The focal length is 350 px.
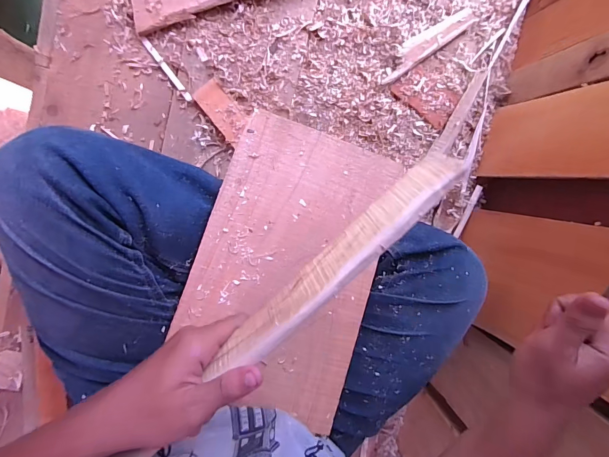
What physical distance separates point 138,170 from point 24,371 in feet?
1.444

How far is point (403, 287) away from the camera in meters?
0.418

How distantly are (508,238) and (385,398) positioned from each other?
28.0cm

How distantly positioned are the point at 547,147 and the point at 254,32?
1.473 feet

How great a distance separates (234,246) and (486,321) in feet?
1.298

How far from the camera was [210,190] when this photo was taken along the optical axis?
0.417m

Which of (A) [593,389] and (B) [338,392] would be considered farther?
(B) [338,392]

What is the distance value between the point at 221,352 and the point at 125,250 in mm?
152

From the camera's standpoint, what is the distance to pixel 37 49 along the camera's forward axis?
49.4 cm

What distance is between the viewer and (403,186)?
0.228 m

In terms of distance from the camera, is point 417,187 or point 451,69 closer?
point 417,187

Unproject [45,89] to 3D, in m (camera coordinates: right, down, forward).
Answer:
(-0.376, -0.201, 0.511)

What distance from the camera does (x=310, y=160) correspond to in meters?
0.410

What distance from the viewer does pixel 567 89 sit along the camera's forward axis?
18.17 inches

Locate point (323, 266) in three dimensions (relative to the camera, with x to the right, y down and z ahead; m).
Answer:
(0.013, 0.026, 0.238)

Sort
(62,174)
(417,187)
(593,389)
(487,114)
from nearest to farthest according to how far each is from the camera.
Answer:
(417,187) → (593,389) → (62,174) → (487,114)

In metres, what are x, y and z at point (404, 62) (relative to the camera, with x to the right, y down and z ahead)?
(0.157, -0.260, 0.554)

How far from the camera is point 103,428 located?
0.807ft

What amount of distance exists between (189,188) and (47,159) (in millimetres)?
133

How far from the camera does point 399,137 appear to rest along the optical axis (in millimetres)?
585

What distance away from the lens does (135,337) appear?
376 millimetres

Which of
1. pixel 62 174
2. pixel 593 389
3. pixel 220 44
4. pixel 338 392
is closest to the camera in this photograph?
pixel 593 389
